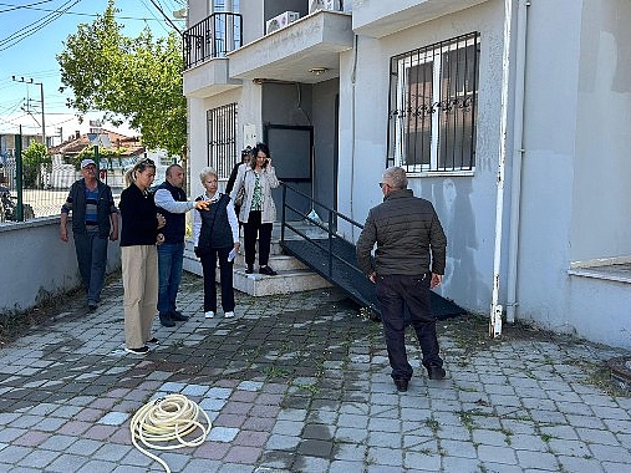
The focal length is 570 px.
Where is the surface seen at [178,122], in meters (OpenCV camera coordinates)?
(-5.09, -4.23, 21.11)

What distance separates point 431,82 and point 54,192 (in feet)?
17.6

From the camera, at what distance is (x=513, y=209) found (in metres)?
6.07

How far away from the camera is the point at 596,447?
366cm

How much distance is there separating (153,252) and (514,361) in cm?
352

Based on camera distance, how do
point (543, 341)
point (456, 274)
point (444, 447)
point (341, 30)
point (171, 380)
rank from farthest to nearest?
point (341, 30)
point (456, 274)
point (543, 341)
point (171, 380)
point (444, 447)

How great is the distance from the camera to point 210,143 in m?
12.7

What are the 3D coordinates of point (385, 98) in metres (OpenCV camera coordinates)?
(0.94, -1.87, 7.83)

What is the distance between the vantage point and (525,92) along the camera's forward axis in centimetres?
601

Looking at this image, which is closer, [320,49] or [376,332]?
[376,332]

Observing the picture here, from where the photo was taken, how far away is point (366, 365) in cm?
515

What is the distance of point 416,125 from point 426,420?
173 inches

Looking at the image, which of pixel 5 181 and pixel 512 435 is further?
pixel 5 181

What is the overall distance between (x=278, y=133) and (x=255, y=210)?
3.42 m

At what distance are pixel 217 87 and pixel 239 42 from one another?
0.97 m

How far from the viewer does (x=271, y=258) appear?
26.9 ft

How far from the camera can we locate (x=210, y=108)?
1252cm

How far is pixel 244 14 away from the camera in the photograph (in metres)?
11.0

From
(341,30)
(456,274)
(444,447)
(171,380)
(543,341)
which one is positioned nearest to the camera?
(444,447)

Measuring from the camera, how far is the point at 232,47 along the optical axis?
11233mm

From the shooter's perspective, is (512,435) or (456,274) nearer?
(512,435)

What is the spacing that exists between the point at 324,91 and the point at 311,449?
26.0ft

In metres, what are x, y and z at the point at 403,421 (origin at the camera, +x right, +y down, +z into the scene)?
(0.61, 1.29, 4.03)
